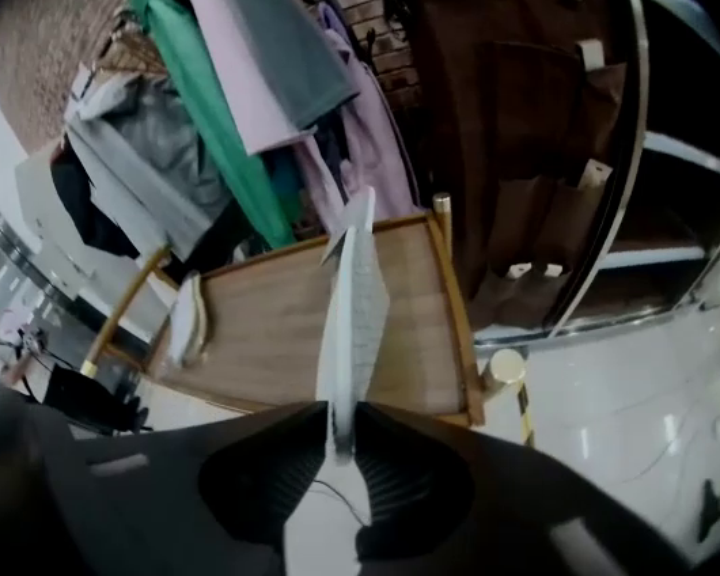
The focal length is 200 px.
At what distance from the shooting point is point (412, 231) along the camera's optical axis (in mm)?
297

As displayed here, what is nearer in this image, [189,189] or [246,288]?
[246,288]

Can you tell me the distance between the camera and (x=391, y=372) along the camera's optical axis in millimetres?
189

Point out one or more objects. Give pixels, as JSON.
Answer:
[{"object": "grey slipper", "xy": [356, 303]}]

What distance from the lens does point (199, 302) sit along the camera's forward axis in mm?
349

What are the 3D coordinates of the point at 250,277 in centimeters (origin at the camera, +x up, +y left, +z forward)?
(2.2, 21.7, 37.7)

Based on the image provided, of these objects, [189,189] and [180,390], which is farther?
[189,189]

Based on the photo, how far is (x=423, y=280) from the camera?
9.52 inches

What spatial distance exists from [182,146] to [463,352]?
3.137ft

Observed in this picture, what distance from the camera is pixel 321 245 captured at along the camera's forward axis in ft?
1.165

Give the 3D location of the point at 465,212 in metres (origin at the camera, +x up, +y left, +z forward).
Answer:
(0.140, -0.194, 0.352)

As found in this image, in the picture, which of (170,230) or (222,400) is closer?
(222,400)

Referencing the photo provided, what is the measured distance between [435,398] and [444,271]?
137 millimetres

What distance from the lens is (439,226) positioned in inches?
11.24

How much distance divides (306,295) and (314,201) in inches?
11.53

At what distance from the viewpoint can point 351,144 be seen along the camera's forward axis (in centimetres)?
38.9

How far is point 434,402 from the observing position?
0.160 metres

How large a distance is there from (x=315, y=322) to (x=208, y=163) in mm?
790
